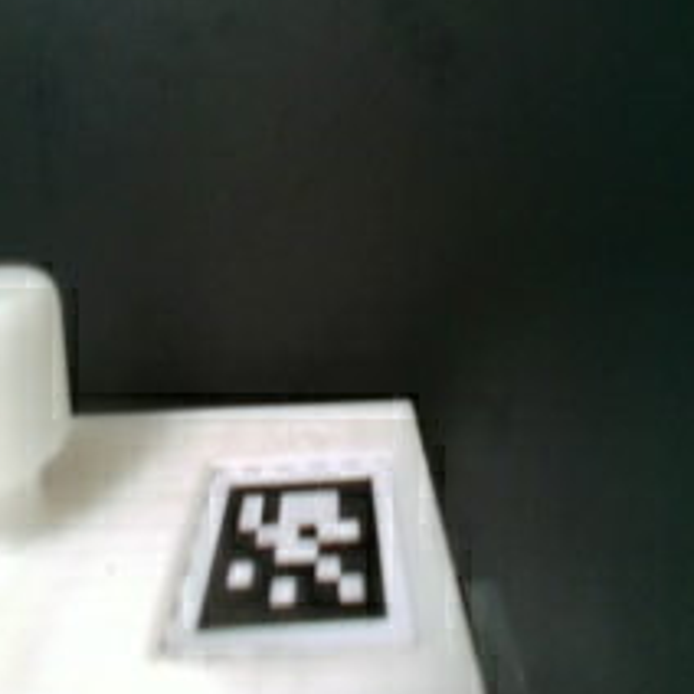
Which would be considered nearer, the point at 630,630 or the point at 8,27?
the point at 8,27

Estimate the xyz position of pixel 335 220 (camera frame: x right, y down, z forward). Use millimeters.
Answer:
(-2, -13, 93)

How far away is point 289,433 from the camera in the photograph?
85 mm

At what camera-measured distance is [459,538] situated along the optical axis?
0.339ft

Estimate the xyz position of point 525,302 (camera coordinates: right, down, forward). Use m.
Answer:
(0.033, -0.005, 0.097)

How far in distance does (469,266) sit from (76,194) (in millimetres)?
70

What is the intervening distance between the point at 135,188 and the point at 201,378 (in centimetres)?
2.2

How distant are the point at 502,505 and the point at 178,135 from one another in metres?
0.07

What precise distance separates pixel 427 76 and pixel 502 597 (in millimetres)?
60

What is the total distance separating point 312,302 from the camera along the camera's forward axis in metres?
0.10

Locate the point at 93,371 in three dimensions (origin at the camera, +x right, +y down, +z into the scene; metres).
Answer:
(-0.047, 0.003, 0.095)

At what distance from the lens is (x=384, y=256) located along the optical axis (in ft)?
0.31

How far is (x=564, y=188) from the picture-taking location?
0.307ft

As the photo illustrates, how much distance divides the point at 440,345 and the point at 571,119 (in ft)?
0.10

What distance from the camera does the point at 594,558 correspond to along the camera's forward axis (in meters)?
0.10

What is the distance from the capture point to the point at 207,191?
0.300ft

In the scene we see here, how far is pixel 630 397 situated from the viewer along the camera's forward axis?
100mm

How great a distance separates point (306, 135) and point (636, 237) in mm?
61

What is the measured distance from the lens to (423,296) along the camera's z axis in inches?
3.76
